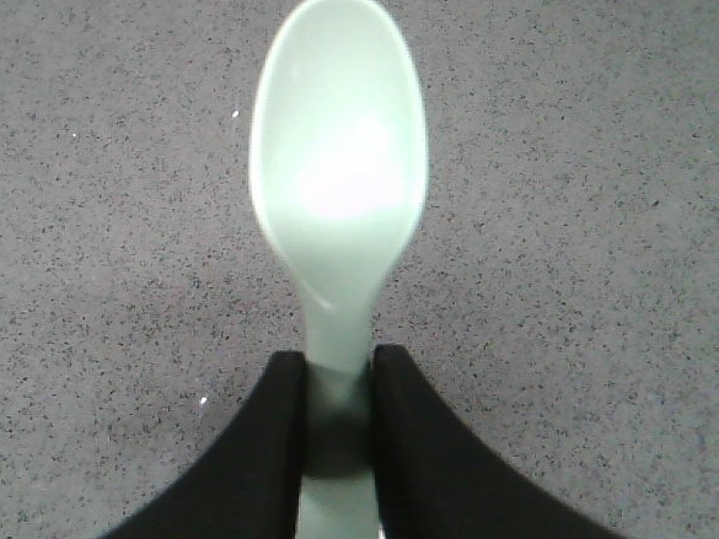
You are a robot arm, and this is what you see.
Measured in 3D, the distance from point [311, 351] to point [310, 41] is 3.0 in.
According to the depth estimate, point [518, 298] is 16.1 in from the camera.
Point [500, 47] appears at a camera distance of 18.6 in.
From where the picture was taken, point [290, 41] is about 5.6 in away.
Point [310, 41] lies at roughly 5.7 in from the camera.
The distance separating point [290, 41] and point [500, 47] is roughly 14.7 in.
